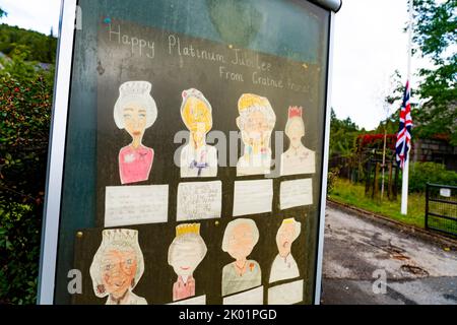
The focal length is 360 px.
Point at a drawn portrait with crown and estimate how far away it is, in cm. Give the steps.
Position in the image: (135, 125)
Opposite edges: (135, 81), (135, 182)
Span in the image = 182 - 81 = 101 px
Real span ≈ 26.3 cm
Distance = focal length × real span / span in the image = 360 × 26.3 / 101 = 93.7 cm
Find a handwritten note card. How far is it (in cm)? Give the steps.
Position in the image: (136, 204)
Opposite edges: (105, 207), (168, 201)
Span in the image = √((168 - 105)² + (207 - 201)²) = 63 px
Real span ≈ 16.6 cm
Distance = focal length × real span / span in the image = 360 × 16.6 / 63 = 94.9 cm
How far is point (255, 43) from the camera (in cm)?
110.3
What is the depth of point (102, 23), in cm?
89.2
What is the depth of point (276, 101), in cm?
115.5
